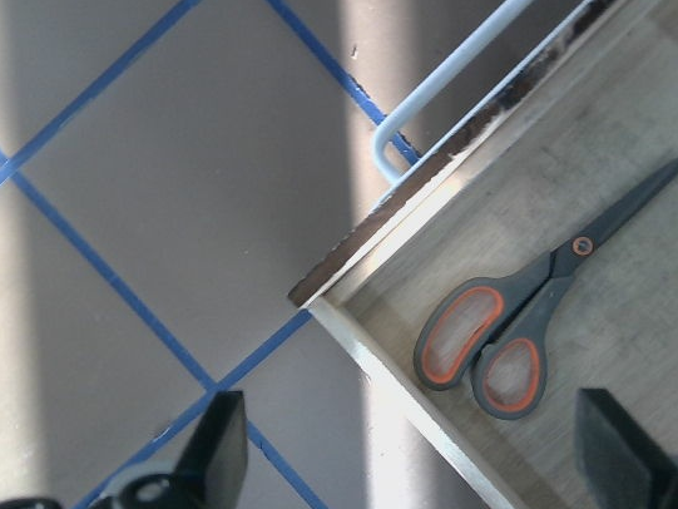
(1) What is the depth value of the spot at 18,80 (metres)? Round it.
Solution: That's 0.45 metres.
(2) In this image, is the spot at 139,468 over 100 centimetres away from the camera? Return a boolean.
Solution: false
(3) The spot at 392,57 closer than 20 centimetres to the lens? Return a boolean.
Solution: false
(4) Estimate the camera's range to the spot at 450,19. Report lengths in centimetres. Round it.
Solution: I'd say 42 centimetres.
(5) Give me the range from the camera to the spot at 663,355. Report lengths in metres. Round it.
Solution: The depth is 0.30 metres.
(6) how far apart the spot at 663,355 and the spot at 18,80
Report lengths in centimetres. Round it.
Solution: roughly 47 centimetres
